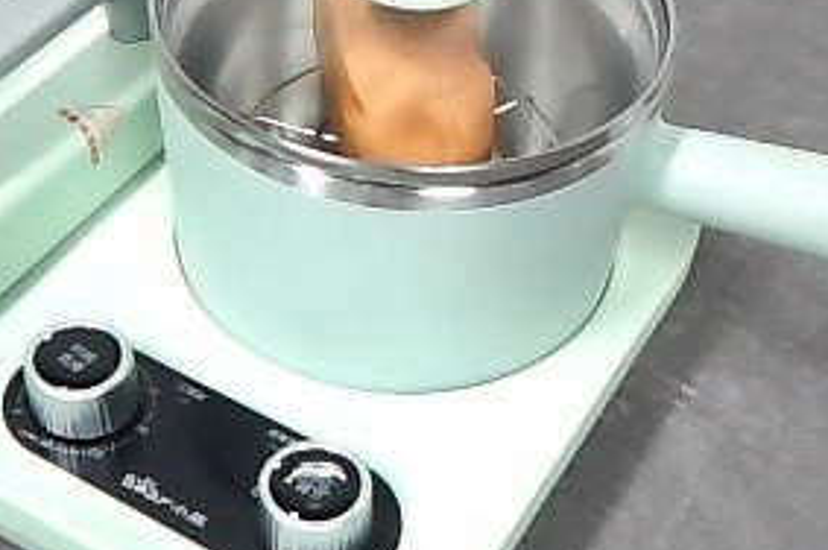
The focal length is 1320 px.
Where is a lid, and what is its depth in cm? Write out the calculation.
Location: (574, 10)
Edges: (153, 26), (671, 26)
Size in pixels = 671 - 153 = 518 px
Physical size ~ 15.4 cm
Depth = focal length * physical size / size in pixels = 1320 * 15.4 / 518 = 39.2 cm
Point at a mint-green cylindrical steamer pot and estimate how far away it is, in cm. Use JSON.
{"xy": [387, 276], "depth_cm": 37.9}
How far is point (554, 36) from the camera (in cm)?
43.9
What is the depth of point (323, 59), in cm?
42.8
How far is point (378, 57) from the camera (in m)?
0.40
